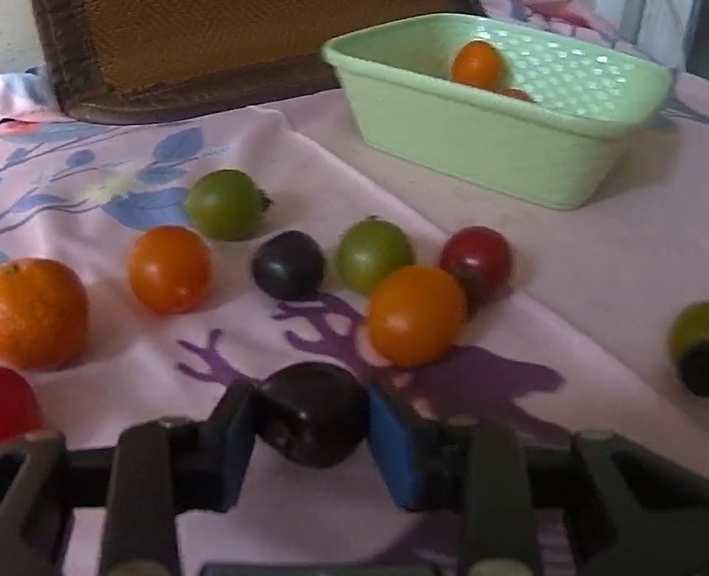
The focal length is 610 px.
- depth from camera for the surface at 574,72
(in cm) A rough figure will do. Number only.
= 37
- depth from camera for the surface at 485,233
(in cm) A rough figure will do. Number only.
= 22
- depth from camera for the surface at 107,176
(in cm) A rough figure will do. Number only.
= 28
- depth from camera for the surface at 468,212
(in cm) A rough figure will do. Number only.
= 28
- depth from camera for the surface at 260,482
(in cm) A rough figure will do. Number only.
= 16
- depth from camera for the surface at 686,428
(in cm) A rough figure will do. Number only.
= 18
